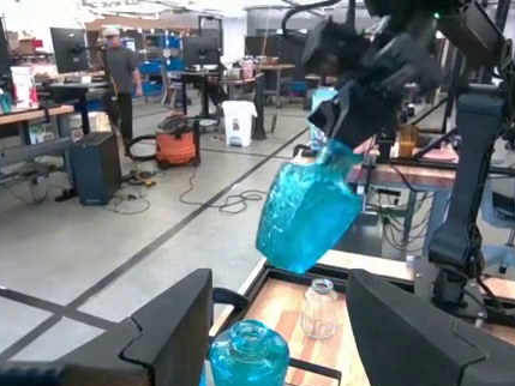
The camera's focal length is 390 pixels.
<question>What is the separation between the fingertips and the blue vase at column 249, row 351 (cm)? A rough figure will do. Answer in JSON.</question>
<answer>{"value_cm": 23}</answer>
